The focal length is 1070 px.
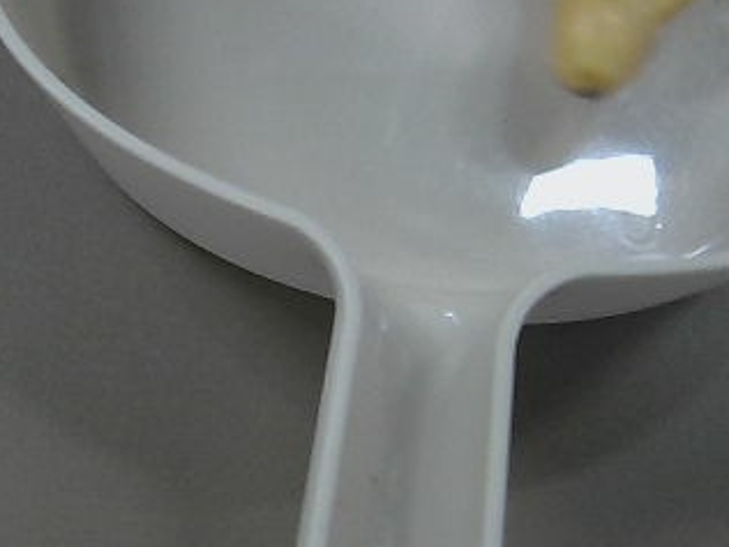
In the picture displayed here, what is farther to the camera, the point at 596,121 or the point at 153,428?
the point at 596,121

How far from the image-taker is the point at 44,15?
0.246 metres

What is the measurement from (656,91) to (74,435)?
16.0 centimetres

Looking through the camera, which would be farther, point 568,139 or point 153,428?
point 568,139

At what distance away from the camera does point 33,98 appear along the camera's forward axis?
0.851ft

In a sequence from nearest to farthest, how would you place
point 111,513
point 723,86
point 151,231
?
point 111,513 → point 151,231 → point 723,86

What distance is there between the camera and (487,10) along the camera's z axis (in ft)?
0.895

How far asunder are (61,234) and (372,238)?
0.073 meters

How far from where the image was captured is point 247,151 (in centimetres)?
25.6

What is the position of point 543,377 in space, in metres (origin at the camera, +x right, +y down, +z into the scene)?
(0.041, 0.024, 0.250)

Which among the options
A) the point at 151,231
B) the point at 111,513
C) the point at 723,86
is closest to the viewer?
the point at 111,513

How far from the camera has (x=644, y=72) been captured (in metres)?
0.272

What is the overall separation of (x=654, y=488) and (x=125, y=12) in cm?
16.6

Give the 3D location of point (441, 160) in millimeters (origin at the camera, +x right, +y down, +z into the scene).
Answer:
(18, -26, 259)

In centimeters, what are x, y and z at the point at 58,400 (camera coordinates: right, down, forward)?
(-6.9, 2.9, 23.7)

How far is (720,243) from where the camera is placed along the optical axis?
25.9 centimetres

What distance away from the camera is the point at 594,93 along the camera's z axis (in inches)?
9.81

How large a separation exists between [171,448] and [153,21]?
0.340ft

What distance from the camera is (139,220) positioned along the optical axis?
0.828 feet

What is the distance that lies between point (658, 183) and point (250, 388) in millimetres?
107

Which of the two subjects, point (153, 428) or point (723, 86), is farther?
point (723, 86)

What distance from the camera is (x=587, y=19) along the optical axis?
0.790 feet

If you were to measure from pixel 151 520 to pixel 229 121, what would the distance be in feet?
0.314
